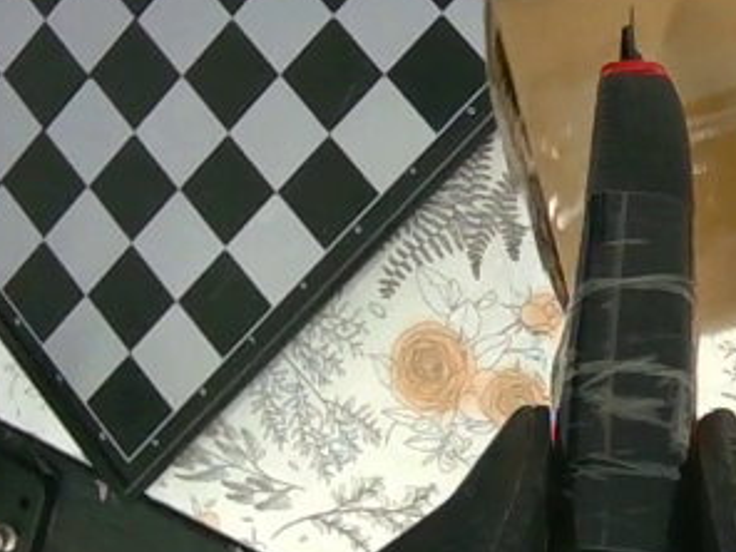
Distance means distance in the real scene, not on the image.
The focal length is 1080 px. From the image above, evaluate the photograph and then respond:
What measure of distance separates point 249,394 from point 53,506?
0.129 m

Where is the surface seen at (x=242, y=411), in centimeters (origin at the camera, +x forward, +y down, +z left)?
(52.7, 6.3, 5.5)

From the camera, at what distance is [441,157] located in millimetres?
452

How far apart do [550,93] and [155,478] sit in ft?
1.120

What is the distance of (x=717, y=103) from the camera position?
0.234 m

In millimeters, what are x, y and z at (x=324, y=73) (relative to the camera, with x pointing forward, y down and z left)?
(478, -86, 16)

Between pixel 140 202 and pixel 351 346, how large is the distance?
4.63 inches

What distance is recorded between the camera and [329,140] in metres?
0.477

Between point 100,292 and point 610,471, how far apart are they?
0.442 metres

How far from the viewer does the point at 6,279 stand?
0.567 meters

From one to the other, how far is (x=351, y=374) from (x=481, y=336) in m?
0.065

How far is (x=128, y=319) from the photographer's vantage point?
532 mm

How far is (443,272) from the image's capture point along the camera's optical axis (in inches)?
18.70

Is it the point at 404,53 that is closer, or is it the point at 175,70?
the point at 404,53

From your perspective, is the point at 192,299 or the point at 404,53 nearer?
the point at 404,53

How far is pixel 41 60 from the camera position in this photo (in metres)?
0.554

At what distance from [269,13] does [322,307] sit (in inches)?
5.08

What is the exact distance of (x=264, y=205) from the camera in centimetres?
49.4

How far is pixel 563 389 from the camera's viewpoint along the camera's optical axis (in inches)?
5.27

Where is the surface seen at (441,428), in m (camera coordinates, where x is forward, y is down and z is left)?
(0.477, 0.067, -0.033)
